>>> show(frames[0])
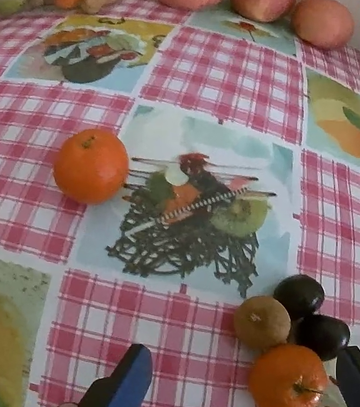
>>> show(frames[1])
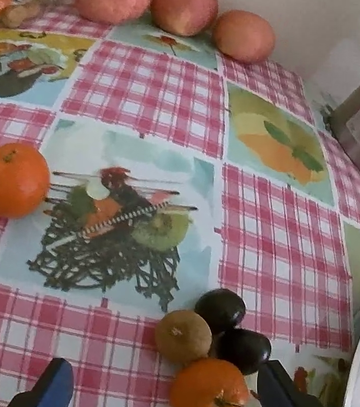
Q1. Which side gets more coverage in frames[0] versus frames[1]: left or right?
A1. left

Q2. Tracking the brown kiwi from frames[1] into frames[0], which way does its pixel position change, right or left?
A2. right

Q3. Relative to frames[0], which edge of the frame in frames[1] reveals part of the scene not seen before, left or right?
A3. right

